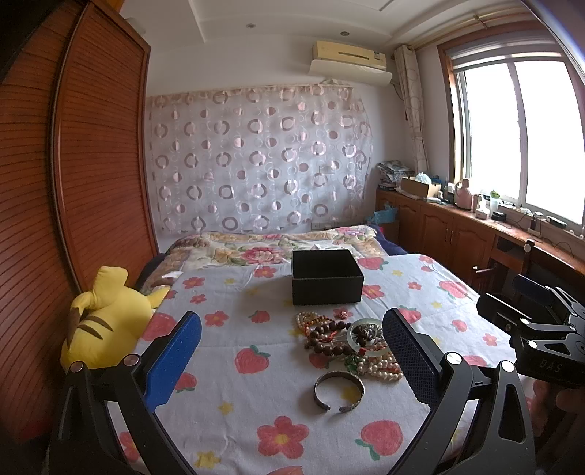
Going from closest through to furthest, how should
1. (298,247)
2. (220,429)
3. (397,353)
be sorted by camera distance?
(397,353), (220,429), (298,247)

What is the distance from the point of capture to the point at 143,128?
3.263ft

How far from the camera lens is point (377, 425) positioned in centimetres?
17.8

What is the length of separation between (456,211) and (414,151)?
95.7cm

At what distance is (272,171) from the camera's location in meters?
2.10

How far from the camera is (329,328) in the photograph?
0.34 m

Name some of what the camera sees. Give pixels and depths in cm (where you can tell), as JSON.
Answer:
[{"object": "yellow plush toy", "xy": [106, 318], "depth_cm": 45.3}, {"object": "pale green jade bangle", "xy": [365, 338]}, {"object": "black square cardboard box", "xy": [327, 281], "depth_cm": 38.1}, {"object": "open silver metal cuff bracelet", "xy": [339, 391]}]

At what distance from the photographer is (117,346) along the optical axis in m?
0.42

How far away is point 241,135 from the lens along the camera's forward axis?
1915mm

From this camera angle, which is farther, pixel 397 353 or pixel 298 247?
pixel 298 247

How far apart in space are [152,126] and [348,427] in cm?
252.8

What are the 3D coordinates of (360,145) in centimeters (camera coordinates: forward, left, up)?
(211.0, -71.3, 107.6)

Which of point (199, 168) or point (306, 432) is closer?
point (306, 432)

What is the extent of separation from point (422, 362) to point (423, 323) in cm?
32.9

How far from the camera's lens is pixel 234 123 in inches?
73.13

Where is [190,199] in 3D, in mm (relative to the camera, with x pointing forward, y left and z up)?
(2046, 1011, 487)

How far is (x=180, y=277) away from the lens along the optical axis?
0.50 m

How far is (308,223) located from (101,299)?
81.16 inches
